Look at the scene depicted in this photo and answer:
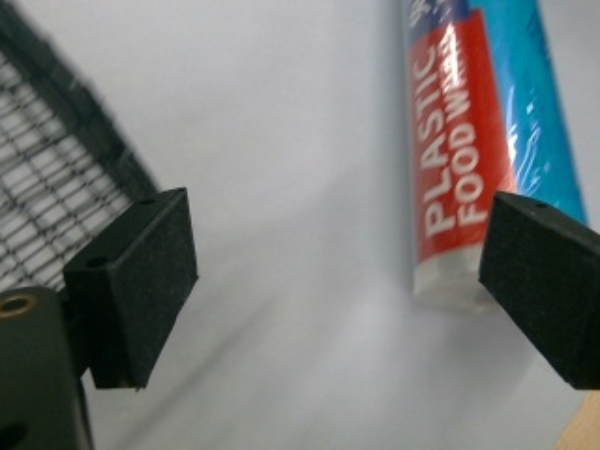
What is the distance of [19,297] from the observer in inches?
2.74

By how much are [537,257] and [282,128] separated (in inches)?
5.36

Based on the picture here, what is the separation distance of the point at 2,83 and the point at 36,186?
56 mm

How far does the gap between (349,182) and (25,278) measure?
0.140 meters

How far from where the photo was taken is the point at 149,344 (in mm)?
81

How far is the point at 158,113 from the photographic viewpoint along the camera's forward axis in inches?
7.59

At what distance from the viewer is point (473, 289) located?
14.7cm

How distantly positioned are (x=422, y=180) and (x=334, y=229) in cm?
4.4

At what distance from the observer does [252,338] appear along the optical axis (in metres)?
0.161

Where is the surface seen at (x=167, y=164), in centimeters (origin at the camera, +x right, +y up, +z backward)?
(-5.9, 2.7, -18.4)

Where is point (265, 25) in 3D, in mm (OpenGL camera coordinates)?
(-19, 108, -219)

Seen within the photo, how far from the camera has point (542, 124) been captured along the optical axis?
0.140 metres

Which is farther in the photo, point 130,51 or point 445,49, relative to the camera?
point 130,51

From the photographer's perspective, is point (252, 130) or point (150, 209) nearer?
point (150, 209)

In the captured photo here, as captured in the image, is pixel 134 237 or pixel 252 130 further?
pixel 252 130

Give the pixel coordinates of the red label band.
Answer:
[462,160]

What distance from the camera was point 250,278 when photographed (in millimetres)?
170

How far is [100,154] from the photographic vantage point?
0.582 feet
